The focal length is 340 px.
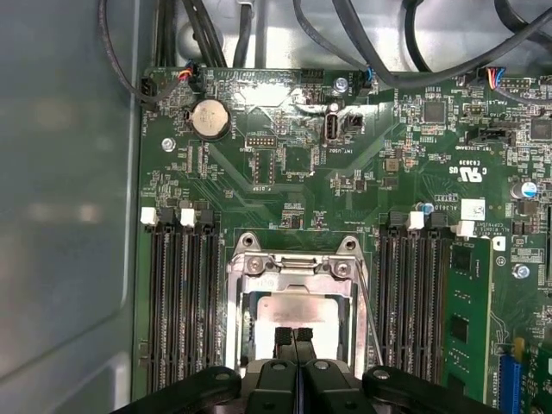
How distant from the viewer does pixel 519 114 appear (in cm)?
18.5

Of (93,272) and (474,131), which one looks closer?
(93,272)

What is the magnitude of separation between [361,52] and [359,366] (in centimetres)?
15.8

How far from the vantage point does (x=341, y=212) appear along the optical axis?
0.613ft

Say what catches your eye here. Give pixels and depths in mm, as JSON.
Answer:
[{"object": "cpu cover", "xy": [293, 270], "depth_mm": 181}, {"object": "green board", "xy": [302, 172], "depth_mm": 188}]

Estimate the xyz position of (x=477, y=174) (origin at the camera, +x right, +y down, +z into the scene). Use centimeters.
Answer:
(11.1, -2.0, 18.5)

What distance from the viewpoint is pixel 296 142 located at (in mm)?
188

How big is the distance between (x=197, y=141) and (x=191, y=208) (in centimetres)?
3.7

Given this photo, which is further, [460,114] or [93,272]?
[460,114]

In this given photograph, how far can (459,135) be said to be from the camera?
186 mm

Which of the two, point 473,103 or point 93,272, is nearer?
point 93,272

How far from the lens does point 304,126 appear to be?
0.188 meters

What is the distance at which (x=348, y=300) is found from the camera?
0.592 feet

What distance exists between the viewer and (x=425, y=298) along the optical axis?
0.597 ft

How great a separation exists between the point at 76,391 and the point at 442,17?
10.66 inches

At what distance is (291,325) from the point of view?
0.583ft

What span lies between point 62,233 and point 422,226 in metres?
0.159

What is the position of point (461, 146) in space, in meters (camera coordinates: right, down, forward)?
(0.103, -0.035, 0.186)
